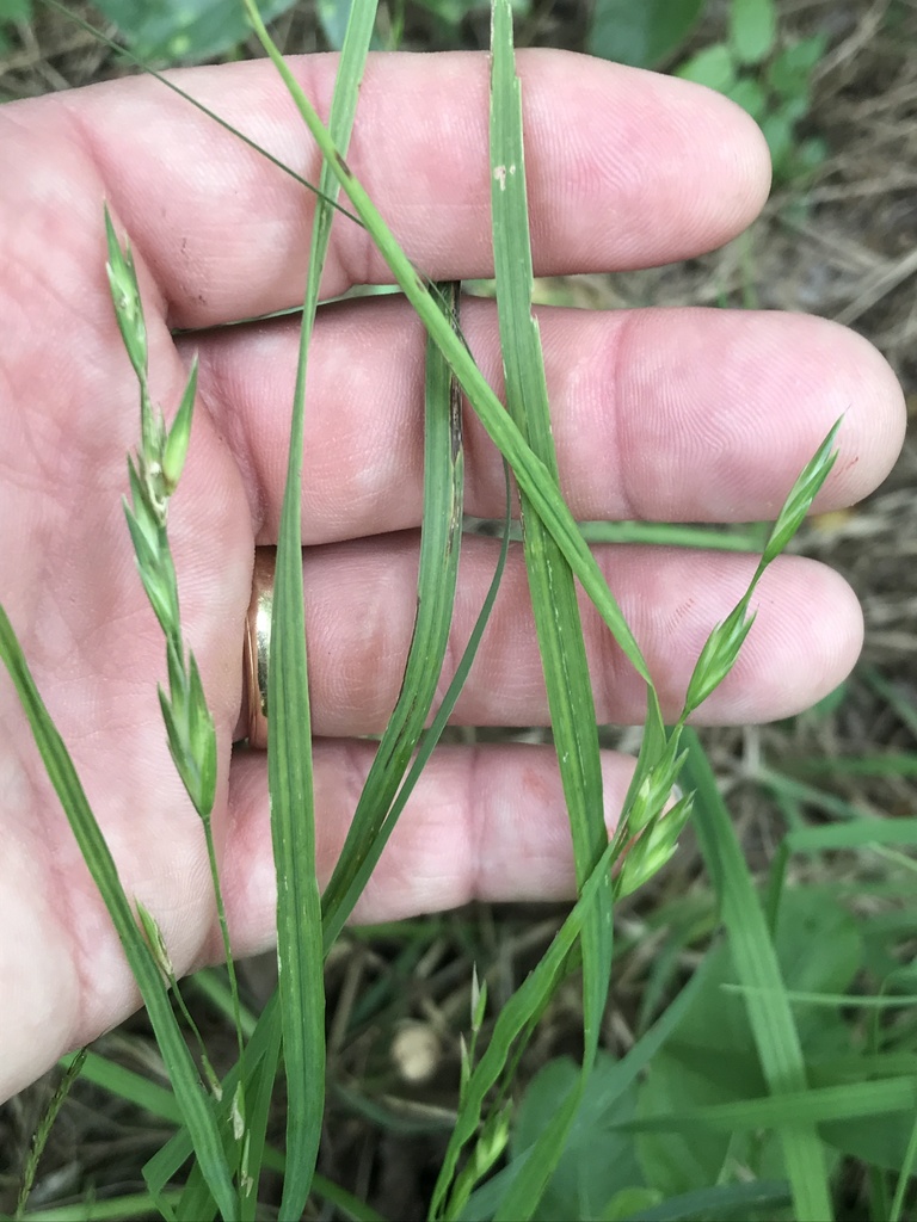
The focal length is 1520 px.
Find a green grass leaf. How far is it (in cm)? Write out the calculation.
Location: (293, 705)
Opposite edges: (284, 1210), (352, 12)
Apparent size = √((352 - 284)² + (1210 - 12)²) = 1200 px
Actual size ≈ 11.0 cm
Depth = focal length × actual size / apparent size = 1520 × 11.0 / 1200 = 13.9 cm
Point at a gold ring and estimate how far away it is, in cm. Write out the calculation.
Location: (258, 646)
Opposite edges: (253, 746), (263, 548)
Apparent size = √((263 - 253)² + (746 - 548)²) = 198 px
Actual size ≈ 2.3 cm
Depth = focal length × actual size / apparent size = 1520 × 2.3 / 198 = 17.7 cm
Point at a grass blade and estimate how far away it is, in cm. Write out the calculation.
Location: (424, 634)
Opposite edges: (326, 948), (454, 283)
Apparent size = √((454 - 326)² + (948 - 283)²) = 677 px
Actual size ≈ 6.8 cm
Depth = focal length × actual size / apparent size = 1520 × 6.8 / 677 = 15.3 cm
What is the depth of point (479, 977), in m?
0.213
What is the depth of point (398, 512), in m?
0.175
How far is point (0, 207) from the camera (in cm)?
14.9
